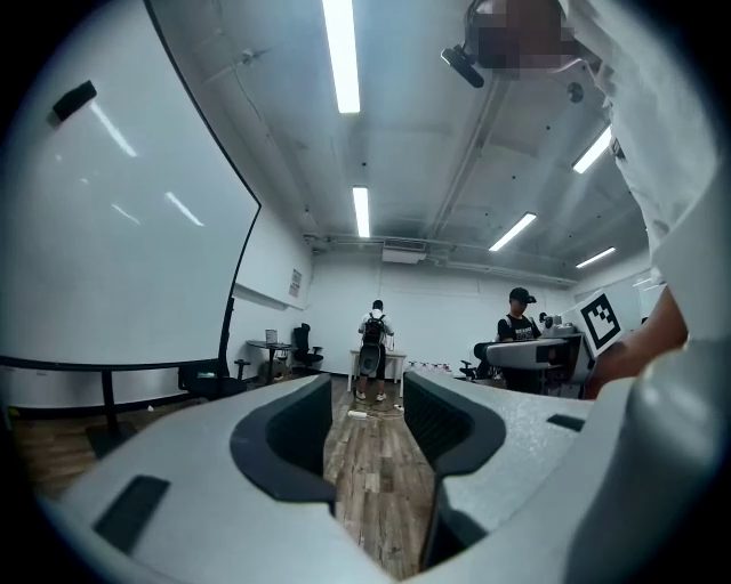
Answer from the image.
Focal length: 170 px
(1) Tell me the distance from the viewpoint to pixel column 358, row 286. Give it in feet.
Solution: 14.4
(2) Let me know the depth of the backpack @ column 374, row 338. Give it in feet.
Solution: 8.4
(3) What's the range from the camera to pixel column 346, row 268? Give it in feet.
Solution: 14.8
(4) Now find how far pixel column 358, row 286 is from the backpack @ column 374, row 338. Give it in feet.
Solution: 6.6
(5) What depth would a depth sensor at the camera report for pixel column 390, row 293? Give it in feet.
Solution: 14.1
